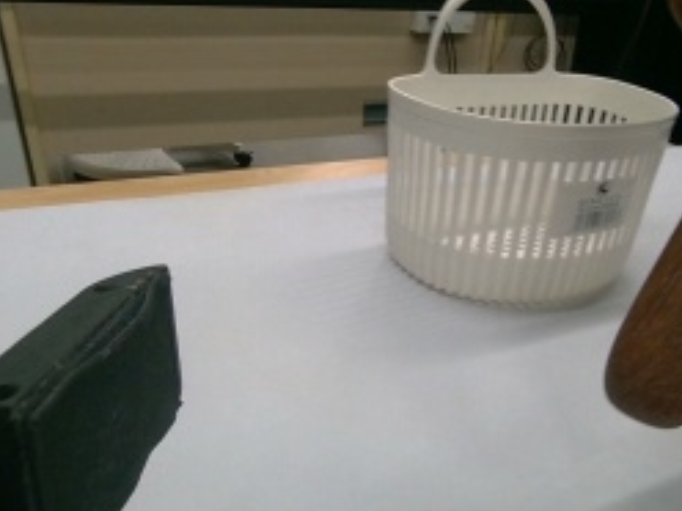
What's the distance to the point at column 556, row 484 from the camera position? (Unit: cm)
=> The depth is 20.8 cm.
Find out if the point at column 48, row 377 is farther than 3 cm from the camera
=> Yes
the depth at the point at column 248, row 284? (Unit: cm)
=> Approximately 32.7 cm.
Please estimate how far the point at column 48, row 377 lies from the point at column 397, row 122. (Unit: cm)
=> They're about 26.7 cm apart.
Is the point at column 565, row 218 more than 10 cm from where the picture was taken?
=> Yes
The point at column 611, row 171 — depth? (Unit: cm)
=> Depth: 28.1 cm.
